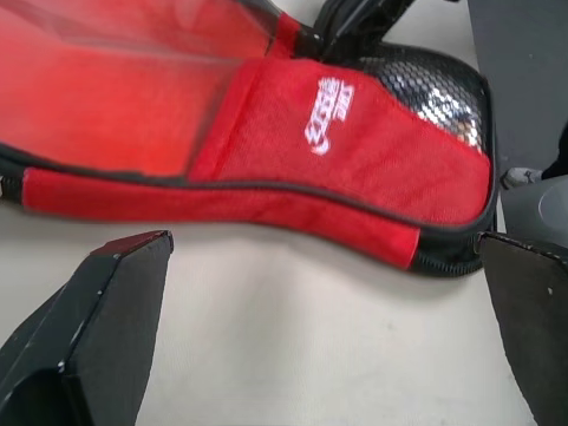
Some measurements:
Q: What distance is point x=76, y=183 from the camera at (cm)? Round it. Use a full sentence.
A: From the lens, point x=76, y=183 is about 16 cm away.
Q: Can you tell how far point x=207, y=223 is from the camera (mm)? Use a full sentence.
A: Seen from the camera, point x=207, y=223 lies at a depth of 188 mm.
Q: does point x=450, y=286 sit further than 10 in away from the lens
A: No.
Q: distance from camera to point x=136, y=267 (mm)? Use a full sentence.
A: The depth of point x=136, y=267 is 81 mm.
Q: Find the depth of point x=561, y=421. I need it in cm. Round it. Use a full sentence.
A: Seen from the camera, point x=561, y=421 lies at a depth of 7 cm.
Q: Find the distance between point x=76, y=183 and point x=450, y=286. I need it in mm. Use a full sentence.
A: The vector from point x=76, y=183 to point x=450, y=286 has a length of 149 mm.
